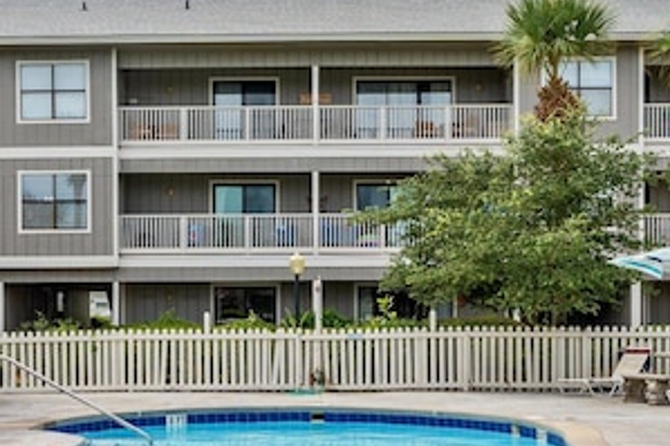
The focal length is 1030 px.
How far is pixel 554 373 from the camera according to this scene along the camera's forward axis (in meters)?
18.2

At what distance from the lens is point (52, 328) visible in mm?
23583

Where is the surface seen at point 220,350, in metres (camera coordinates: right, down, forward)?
(-2.01, 2.24, 17.92)

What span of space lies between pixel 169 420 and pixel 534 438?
16.7ft

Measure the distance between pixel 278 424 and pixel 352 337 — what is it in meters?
3.32

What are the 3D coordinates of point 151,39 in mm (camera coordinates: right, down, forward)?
(-4281, -4241, 24278)

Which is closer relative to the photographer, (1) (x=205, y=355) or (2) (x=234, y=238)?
(1) (x=205, y=355)

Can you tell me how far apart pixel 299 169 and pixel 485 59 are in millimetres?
5188

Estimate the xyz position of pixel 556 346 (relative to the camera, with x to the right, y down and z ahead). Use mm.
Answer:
(3889, 2178, 18248)

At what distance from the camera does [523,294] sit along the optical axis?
58.6ft

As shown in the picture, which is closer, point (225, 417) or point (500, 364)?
point (225, 417)

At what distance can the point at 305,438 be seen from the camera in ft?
44.8

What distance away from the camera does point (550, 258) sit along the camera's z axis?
17398mm

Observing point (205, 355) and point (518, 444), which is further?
point (205, 355)

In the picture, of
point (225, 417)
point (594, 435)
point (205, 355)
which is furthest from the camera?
point (205, 355)

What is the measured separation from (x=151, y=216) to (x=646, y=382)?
12837 millimetres

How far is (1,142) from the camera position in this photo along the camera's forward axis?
24.2 meters

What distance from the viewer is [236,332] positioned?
17.9 m

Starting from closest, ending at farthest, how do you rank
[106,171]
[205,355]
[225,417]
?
[225,417], [205,355], [106,171]

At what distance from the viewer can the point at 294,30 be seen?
2433 centimetres

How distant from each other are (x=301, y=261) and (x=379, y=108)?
7.27 m

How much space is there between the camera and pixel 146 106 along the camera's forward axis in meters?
25.8

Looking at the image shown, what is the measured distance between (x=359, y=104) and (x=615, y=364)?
1058 centimetres
